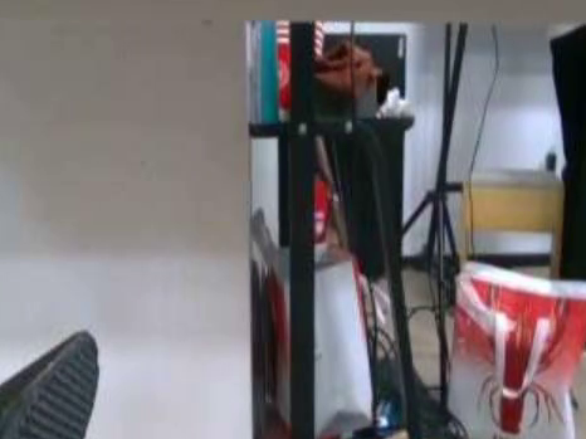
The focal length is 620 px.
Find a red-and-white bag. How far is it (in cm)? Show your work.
Pixel: (519, 323)
Opposite edges: (453, 353), (576, 370)
Span in pixels = √((576 − 453)² + (370 − 353)²) = 124 px
True span ≈ 26.0 cm
Distance = focal length × true span / span in pixels = 620 × 26.0 / 124 = 130.0 cm
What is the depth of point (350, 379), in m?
1.150
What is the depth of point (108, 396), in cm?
88.4
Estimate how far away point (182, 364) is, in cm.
88.6
